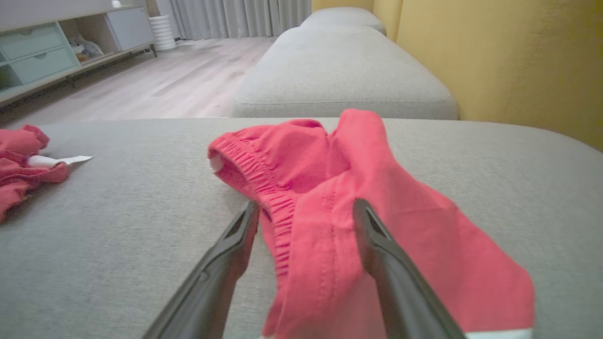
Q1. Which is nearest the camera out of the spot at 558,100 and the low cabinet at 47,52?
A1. Should be the spot at 558,100.

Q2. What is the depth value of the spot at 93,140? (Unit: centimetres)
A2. I'd say 34.5 centimetres.

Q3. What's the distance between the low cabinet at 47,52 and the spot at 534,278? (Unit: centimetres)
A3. Roughly 257.8 centimetres.

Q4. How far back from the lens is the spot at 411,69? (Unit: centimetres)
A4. Depth: 62.1 centimetres.

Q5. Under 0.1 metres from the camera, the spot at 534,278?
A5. no

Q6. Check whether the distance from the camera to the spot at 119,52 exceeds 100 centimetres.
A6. yes

